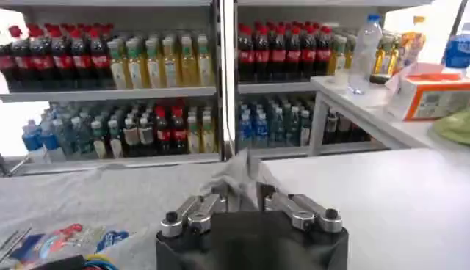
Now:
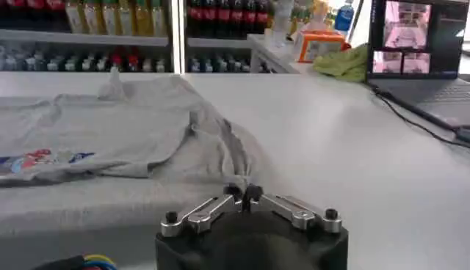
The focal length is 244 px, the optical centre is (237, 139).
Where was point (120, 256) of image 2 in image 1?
out of view
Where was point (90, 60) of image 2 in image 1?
[134, 114]
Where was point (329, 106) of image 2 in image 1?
out of view
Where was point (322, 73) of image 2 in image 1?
[457, 143]
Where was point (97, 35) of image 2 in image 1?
[140, 89]
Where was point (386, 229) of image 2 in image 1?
out of view
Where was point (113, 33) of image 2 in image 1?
[157, 85]
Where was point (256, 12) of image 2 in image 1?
[317, 50]
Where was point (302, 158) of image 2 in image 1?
out of view
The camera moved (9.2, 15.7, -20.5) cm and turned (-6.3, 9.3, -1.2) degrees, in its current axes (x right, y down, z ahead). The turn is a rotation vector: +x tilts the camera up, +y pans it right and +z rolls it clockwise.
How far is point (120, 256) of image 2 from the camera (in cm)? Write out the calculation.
Same point in image 1: out of view, so can't triangulate
Depth ≈ 20.4 cm
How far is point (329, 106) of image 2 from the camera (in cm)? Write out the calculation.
Same point in image 1: out of view, so can't triangulate
Depth ≈ 52.0 cm
